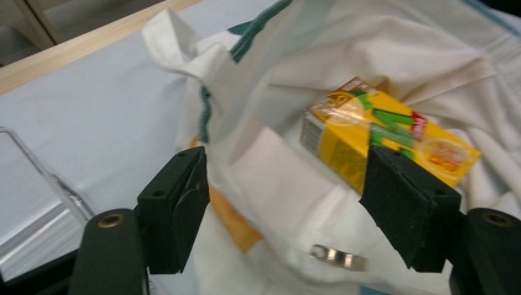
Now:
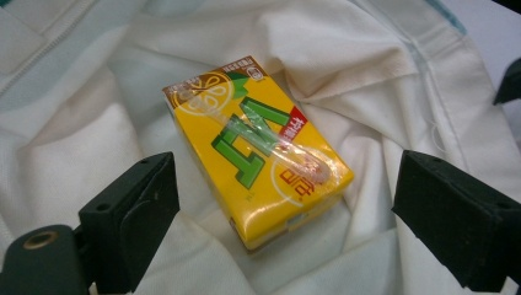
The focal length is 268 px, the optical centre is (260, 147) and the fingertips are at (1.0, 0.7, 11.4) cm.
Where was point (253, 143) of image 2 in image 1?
[397, 140]
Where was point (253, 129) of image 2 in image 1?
[392, 131]
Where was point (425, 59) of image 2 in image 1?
[494, 62]
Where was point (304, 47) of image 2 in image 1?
[404, 65]
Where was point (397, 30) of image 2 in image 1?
[467, 43]
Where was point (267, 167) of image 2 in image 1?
[416, 156]
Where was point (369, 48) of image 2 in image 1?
[457, 60]
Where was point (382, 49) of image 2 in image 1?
[468, 60]
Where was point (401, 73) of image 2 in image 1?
[484, 75]
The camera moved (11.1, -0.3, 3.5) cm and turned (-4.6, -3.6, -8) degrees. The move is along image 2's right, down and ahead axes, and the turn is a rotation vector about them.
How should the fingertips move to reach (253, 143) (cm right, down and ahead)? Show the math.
Match in image 1: (397, 140)
Lens distortion: small
Without the rotation = (397, 140) rotated by (4.6, 3.6, 8) degrees = (420, 139)
Disparity in x = 420 - 253 = 167 px
Pixels from centre = 420 - 260 = 160 px
Depth = (focal length × move right - pixels from centre × move ahead) / disparity = (268 × 11.1 - 160 × 3.5) / 167 = (2974.8 - 560) / 167 = 2414.8 / 167 = 14.5 cm
Right of the camera = (x - centre x) × depth / focal length = (253 - 260) × 14.5 / 268 = -0.4 cm
Down from the camera = (y - centre y) × depth / focal length = (143 - 147) × 14.5 / 268 = -0.2 cm
From the fingertips = (right, down, depth) - fingertips = (-0.4, -0.2, 14.5) - (1.0, 0.7, 11.4) = (-1.4, -0.9, 3.1) cm
If I closed now, would that point be between the fingertips? no
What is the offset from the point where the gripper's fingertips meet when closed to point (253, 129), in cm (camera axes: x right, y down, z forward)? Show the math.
Match in image 1: (392, 131)
Lens distortion: small
Without the rotation = (392, 131) rotated by (4.6, 3.6, 8) degrees = (417, 129)
Disparity in x = 417 - 253 = 164 px
Pixels from centre = 417 - 260 = 157 px
Depth = (focal length × move right - pixels from centre × move ahead) / disparity = (268 × 11.1 - 157 × 3.5) / 164 = (2974.8 - 549.5) / 164 = 2425.3 / 164 = 14.8 cm
Right of the camera = (x - centre x) × depth / focal length = (253 - 260) × 14.8 / 268 = -0.4 cm
Down from the camera = (y - centre y) × depth / focal length = (129 - 147) × 14.8 / 268 = -1.0 cm
From the fingertips = (right, down, depth) - fingertips = (-0.4, -1.0, 14.8) - (1.0, 0.7, 11.4) = (-1.4, -1.7, 3.4) cm
If I closed now, would that point be between the fingertips? no
